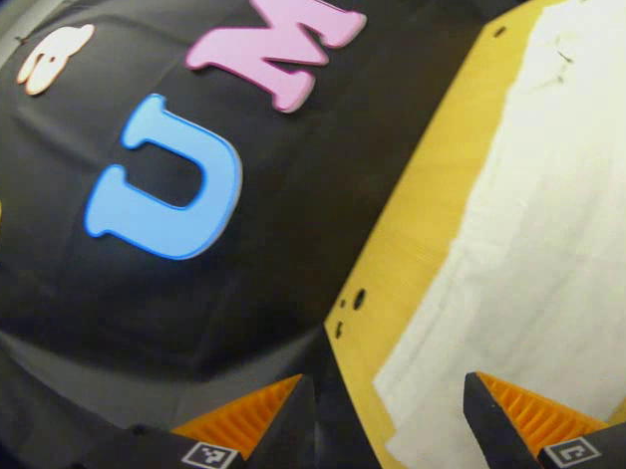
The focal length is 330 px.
(1) From where the camera sits, does point column 603, row 245 lie nearer than point column 145, row 70? Yes or no?
Solution: Yes.
(2) Give me the depth of point column 259, row 104. [mm]
Solution: 583
(3) Depth estimate for point column 509, row 211, please. [mm]
Solution: 352
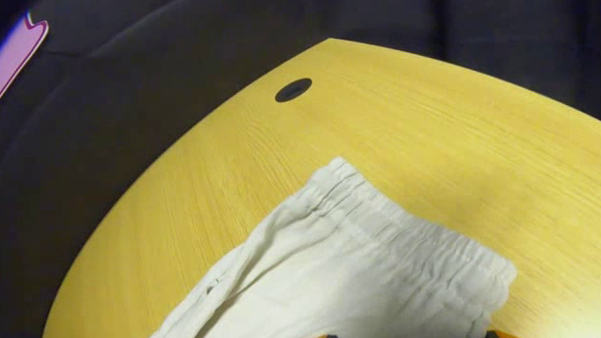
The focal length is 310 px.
(4) From where the camera sits, does point column 579, row 266 lie nearer than the gathered elastic waist at column 413, row 226? Yes or no?
Solution: Yes.
(5) Give me the depth of the trousers at column 356, row 288. [mm]
Solution: 159
(6) Depth estimate for point column 357, row 133, please. [mm]
Solution: 272
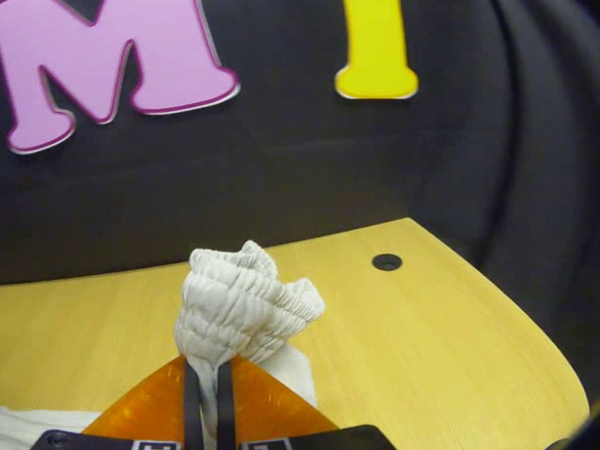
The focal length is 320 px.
(7) From where the camera sits, does point column 42, row 239 lie nearer than the waist at column 247, row 307? Yes or no?
Solution: No.
(8) Give me the depth of point column 202, row 82. [mm]
Solution: 426
(9) Depth estimate for point column 47, row 95, please. [mm]
Solution: 322
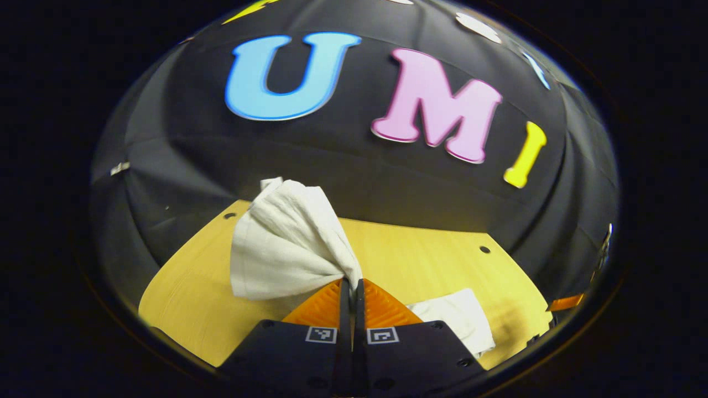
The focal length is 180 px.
(10) From where the camera sits, does the white trousers at column 287, row 243 lie nearer than point column 421, row 261? Yes or no?
Solution: Yes.
(11) Give me the depth of point column 420, row 127. [mm]
Solution: 365
(12) Depth estimate for the worktop at column 431, row 260, please. [mm]
Solution: 452
